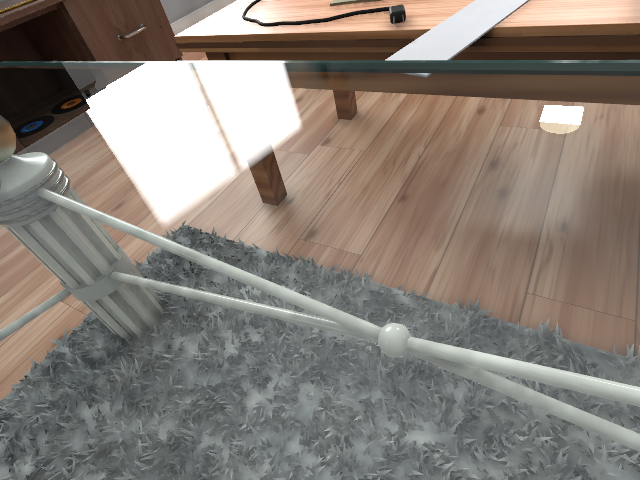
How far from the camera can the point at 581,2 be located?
48.8 cm

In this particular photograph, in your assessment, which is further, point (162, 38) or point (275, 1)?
point (162, 38)

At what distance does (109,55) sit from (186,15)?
100.1 centimetres

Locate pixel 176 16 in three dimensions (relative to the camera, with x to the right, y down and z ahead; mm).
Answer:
(-863, -1344, 2367)

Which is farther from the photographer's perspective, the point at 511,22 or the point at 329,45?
the point at 329,45

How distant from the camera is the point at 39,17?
155.7 centimetres

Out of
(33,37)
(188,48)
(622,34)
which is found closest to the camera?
(622,34)

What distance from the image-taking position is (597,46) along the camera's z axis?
0.450 metres

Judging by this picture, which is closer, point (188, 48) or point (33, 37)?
point (188, 48)

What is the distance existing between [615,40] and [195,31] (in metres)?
0.671

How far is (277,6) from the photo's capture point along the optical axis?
764 millimetres

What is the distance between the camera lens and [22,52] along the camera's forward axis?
169.3 centimetres

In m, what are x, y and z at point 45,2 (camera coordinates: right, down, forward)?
(-0.968, -0.837, 1.388)

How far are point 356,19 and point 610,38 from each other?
0.340 meters

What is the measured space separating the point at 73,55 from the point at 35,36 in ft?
0.700

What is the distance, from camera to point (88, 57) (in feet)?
5.189

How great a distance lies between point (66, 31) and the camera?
1.535 m

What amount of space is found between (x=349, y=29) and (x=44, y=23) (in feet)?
5.258

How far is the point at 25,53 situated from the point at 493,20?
199.1 centimetres

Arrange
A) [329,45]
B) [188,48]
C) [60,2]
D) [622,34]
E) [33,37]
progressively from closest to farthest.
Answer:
1. [622,34]
2. [329,45]
3. [188,48]
4. [60,2]
5. [33,37]

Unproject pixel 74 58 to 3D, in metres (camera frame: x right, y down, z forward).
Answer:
(-1.019, -0.753, 1.634)

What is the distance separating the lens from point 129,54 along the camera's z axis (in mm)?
1698

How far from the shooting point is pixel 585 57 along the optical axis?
0.491 meters
